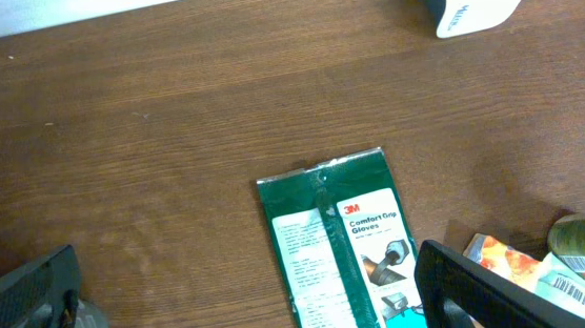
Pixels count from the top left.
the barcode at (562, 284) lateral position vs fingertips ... 28.1 centimeters right
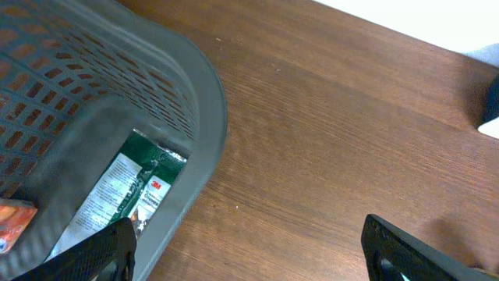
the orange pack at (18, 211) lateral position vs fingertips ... 32.4 centimeters left
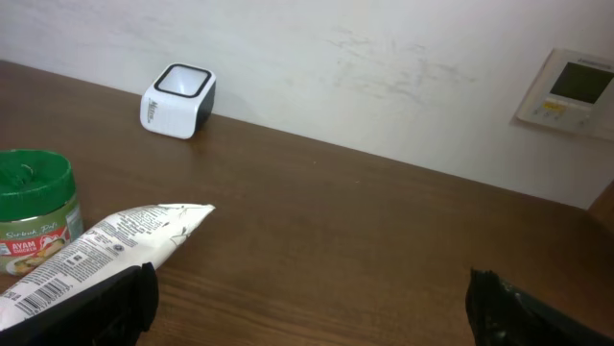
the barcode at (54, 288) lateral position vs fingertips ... 16.5 centimeters left
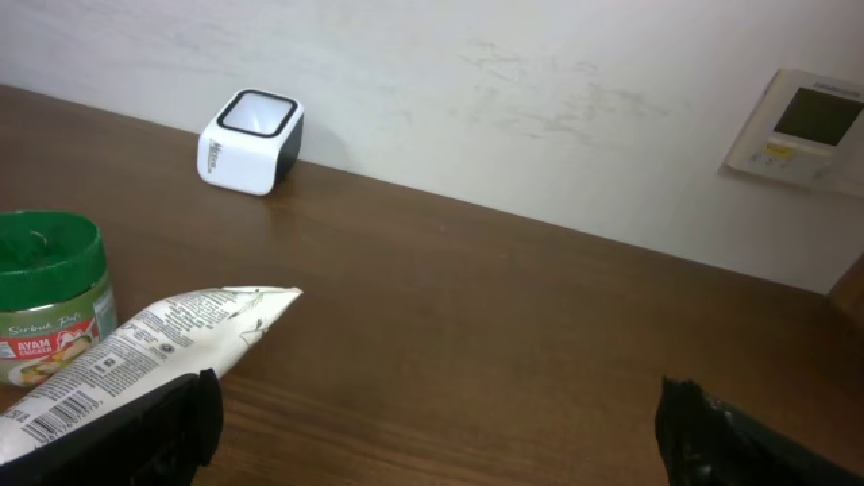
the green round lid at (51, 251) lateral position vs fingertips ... 20.5 centimeters left
